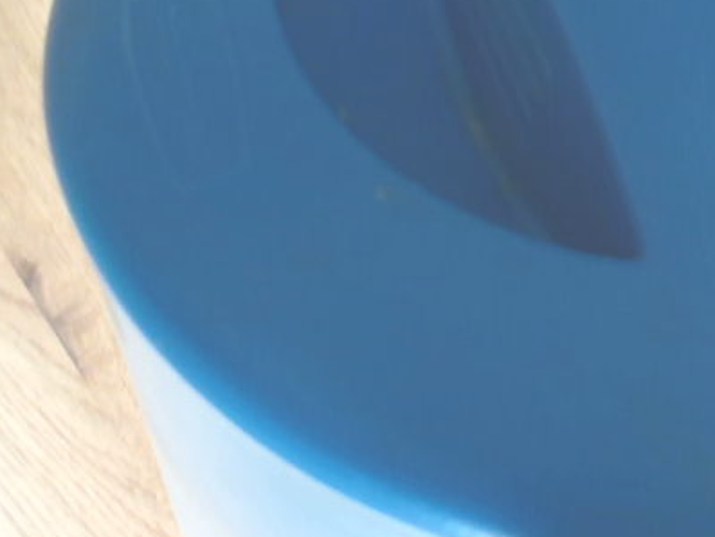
From where this photo was taken, how far away is the spot at (x=38, y=6)?
A: 54 cm
B: 32 cm
=> B: 32 cm
Work out how far the spot at (x=42, y=9) is from the camera's viewpoint.
A: 63 cm
B: 32 cm
=> B: 32 cm
So how far away from us is the spot at (x=29, y=238) in this picture?
A: 21 cm
B: 60 cm
C: 35 cm
=> C: 35 cm
Can you tell how far the spot at (x=29, y=487) is from the camera?
A: 40 cm
B: 105 cm
C: 65 cm
=> A: 40 cm
At what distance from the camera does the spot at (x=31, y=359) appear?
A: 21 cm
B: 38 cm
=> B: 38 cm
Let me know the depth of the spot at (x=76, y=536).
A: 87 cm
B: 42 cm
=> B: 42 cm
